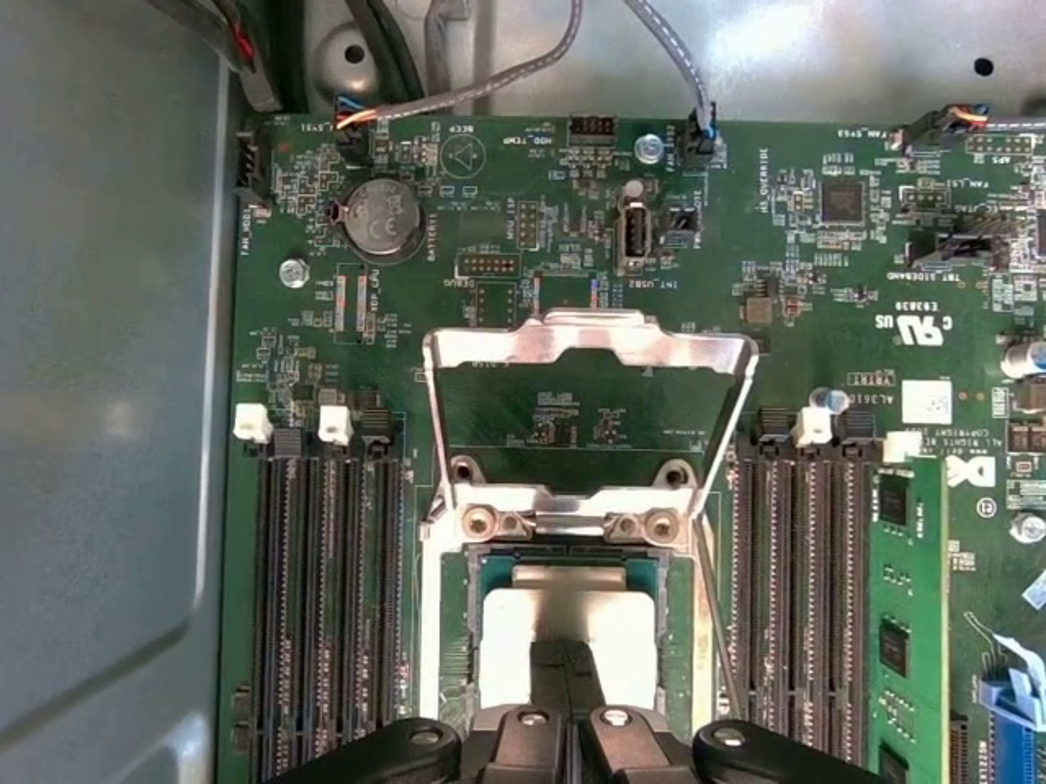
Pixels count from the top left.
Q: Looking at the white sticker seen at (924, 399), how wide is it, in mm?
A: 13 mm
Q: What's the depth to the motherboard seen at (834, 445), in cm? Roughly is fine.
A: 16 cm
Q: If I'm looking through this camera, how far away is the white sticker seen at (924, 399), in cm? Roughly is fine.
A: 17 cm
